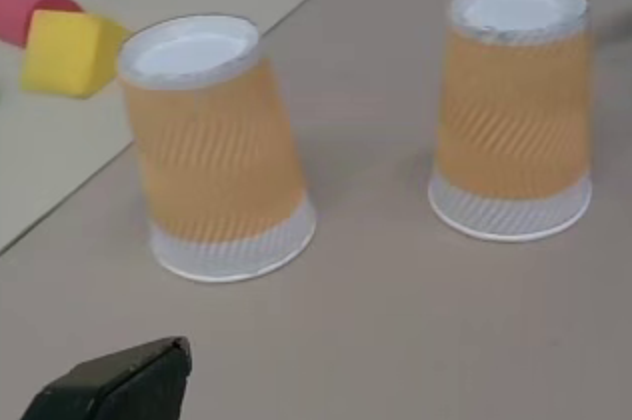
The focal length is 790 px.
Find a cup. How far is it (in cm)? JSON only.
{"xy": [233, 215], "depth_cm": 30.9}
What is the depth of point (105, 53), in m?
0.448
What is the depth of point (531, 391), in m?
0.265
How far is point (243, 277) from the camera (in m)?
0.319
